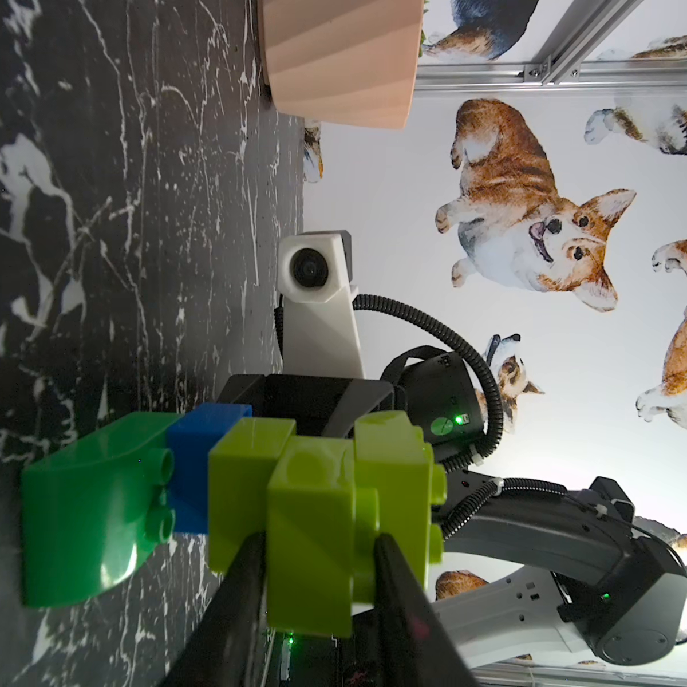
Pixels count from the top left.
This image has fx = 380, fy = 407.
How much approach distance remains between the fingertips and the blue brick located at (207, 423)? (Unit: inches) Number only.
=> 1.3
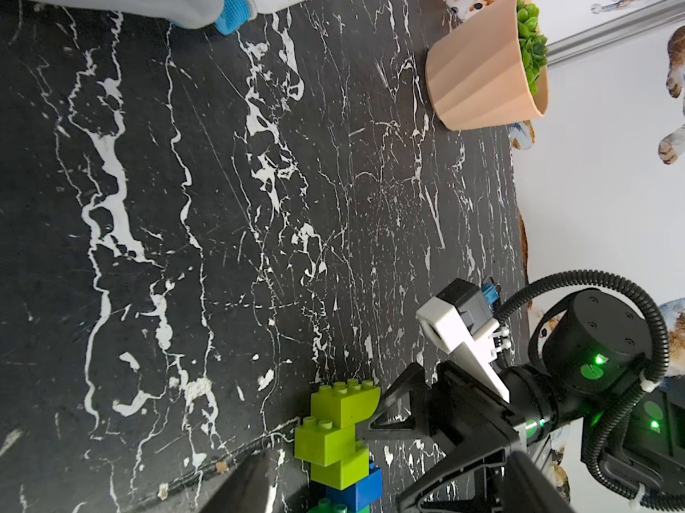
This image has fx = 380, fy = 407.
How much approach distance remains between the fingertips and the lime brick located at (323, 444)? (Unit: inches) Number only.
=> 4.5
